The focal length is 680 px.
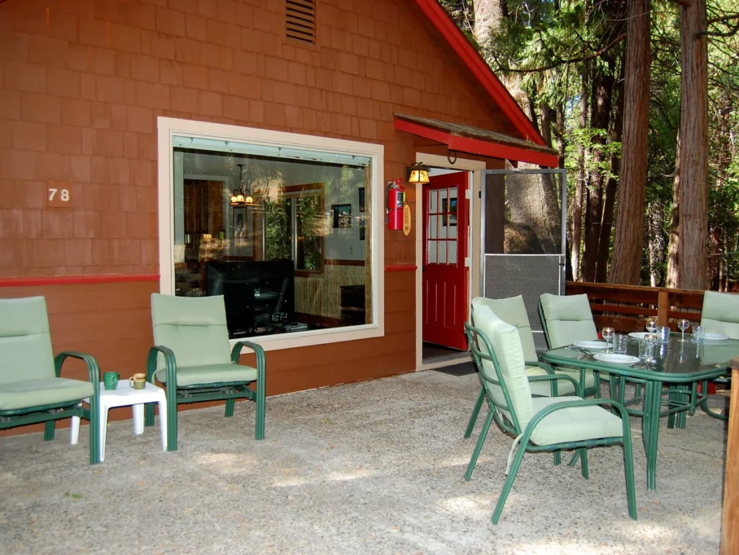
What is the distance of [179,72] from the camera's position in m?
5.11

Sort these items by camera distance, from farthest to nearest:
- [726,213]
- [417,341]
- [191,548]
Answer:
[726,213] > [417,341] > [191,548]

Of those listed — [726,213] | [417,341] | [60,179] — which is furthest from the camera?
[726,213]

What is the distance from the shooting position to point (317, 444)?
4393mm

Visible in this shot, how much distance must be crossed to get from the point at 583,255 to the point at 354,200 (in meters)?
7.87

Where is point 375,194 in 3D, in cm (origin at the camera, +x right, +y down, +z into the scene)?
(6, -80, 652)

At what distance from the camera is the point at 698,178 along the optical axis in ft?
24.1

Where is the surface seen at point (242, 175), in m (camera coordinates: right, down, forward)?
(-1.04, -0.84, 5.58)

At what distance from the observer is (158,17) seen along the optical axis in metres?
5.00

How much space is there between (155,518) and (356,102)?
14.0 ft

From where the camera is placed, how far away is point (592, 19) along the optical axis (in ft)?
34.4

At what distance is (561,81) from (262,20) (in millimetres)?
7172

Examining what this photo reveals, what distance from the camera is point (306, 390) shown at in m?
5.94

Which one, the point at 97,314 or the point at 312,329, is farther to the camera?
the point at 312,329

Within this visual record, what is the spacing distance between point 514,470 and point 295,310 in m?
3.21

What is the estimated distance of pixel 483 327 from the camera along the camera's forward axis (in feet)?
11.3

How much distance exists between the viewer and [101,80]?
15.5 ft

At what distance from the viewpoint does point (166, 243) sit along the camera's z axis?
5.06 m

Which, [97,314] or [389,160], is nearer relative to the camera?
[97,314]

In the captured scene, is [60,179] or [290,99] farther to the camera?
[290,99]

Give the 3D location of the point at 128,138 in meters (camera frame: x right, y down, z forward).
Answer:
(-1.73, -0.99, 4.87)

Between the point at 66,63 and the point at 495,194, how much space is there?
4.37m

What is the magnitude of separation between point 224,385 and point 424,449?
139 cm
